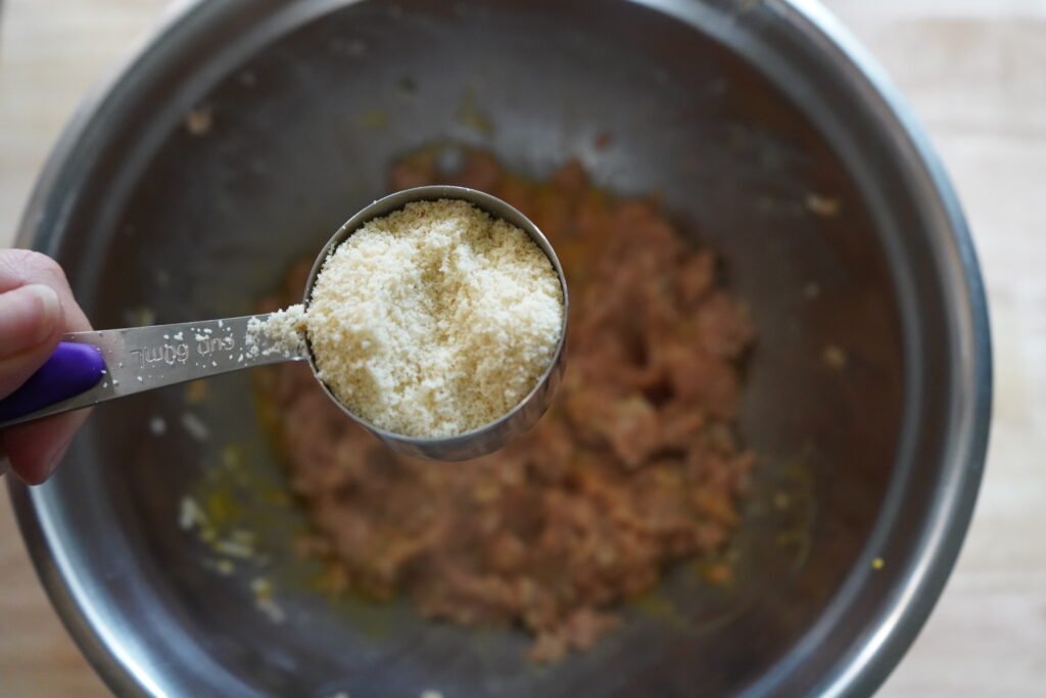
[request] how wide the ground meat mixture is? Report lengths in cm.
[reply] About 14.5 centimeters.
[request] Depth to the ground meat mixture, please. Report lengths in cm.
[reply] About 30.3 centimeters.
